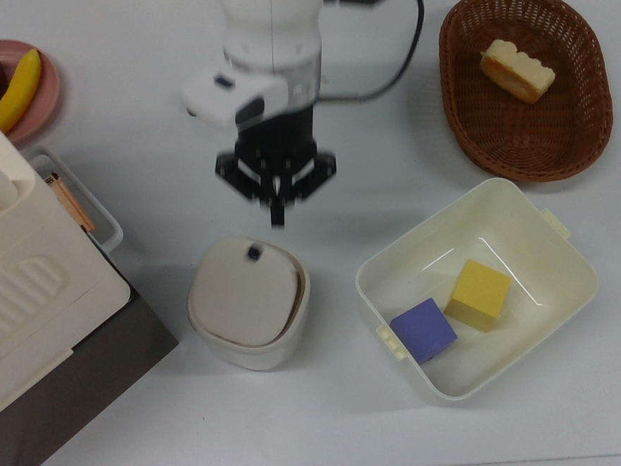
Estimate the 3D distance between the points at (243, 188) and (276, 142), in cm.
9.2
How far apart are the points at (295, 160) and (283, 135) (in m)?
0.057
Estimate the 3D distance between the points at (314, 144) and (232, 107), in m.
0.146
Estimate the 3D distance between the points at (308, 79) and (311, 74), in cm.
0.5
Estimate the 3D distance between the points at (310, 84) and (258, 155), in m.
0.109
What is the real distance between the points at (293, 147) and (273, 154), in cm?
2.1
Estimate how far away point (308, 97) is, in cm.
56.8
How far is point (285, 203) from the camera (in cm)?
68.0
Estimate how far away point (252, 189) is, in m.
0.677
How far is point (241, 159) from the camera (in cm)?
63.8
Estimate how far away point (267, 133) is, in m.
0.586
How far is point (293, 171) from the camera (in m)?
0.641
